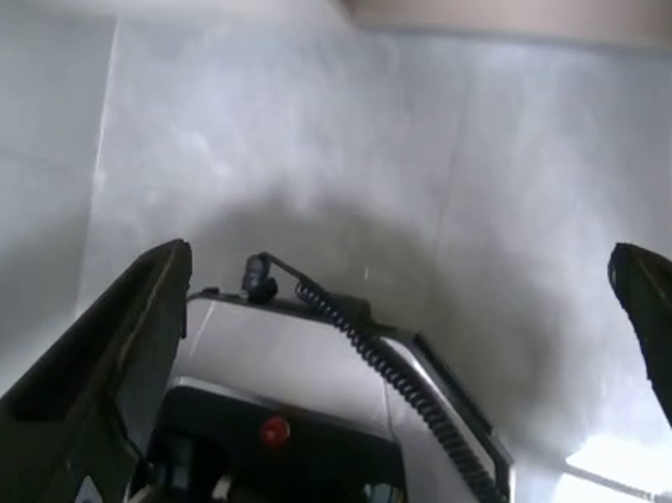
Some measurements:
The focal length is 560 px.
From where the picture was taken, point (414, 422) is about 21.5 inches away.
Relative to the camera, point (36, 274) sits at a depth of 33.8 inches.
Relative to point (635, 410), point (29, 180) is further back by 5.1 inches.
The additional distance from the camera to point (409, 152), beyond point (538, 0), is 6.9 inches.
